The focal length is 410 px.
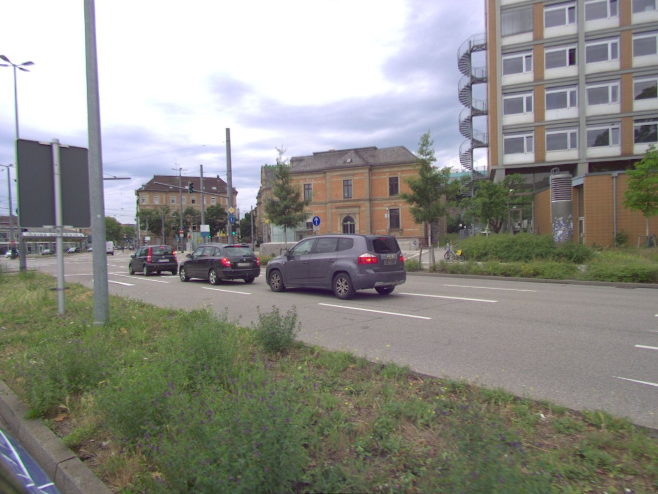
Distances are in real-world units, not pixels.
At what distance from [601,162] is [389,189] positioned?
24599 mm

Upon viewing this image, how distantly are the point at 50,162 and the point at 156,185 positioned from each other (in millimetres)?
22842

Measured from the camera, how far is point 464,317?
7.74 meters

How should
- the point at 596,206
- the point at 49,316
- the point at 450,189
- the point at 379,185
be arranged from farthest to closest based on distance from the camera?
the point at 379,185, the point at 596,206, the point at 450,189, the point at 49,316

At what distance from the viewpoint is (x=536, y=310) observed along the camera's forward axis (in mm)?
8541

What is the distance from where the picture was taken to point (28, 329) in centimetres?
685

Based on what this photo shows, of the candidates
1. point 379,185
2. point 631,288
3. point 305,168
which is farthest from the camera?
point 305,168

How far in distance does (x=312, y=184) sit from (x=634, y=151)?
36643 mm

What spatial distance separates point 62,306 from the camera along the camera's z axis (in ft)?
31.0

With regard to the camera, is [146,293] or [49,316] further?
[146,293]

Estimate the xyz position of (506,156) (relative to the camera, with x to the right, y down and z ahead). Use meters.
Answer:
(16.69, -8.24, 38.14)

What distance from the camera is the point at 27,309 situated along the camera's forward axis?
925cm

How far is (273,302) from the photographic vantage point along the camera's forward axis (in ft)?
33.8

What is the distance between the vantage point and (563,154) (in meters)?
36.5

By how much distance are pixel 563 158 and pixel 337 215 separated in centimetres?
2778

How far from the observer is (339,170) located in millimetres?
54856

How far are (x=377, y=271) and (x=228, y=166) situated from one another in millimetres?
26603

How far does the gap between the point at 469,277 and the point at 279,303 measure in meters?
9.57

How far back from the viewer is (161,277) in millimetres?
21268

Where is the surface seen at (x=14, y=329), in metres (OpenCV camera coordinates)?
(-5.56, 1.41, 7.39)

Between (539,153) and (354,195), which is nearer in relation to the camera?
(539,153)

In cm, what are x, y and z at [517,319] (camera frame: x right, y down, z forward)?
(345, 129, 745)

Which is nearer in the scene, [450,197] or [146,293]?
[146,293]
